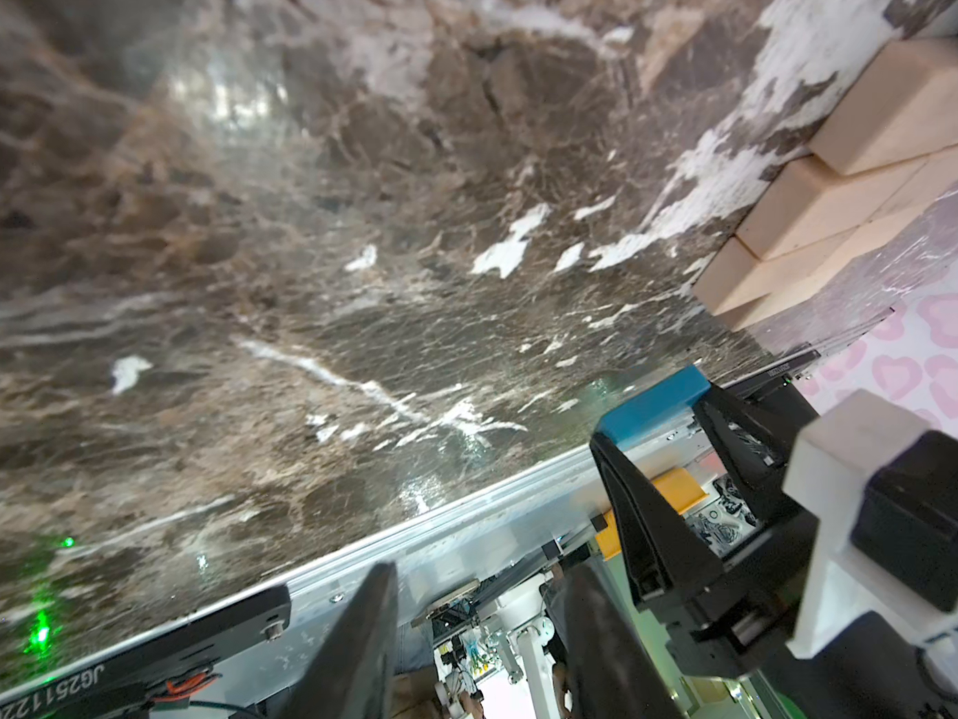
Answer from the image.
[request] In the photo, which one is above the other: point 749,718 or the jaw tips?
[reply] The jaw tips
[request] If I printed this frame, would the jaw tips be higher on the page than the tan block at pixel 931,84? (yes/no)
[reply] No
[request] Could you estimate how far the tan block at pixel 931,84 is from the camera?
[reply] Around 11.7 centimetres
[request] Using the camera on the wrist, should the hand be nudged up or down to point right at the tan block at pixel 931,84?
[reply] Up
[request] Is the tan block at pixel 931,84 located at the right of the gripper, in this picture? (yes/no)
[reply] Yes
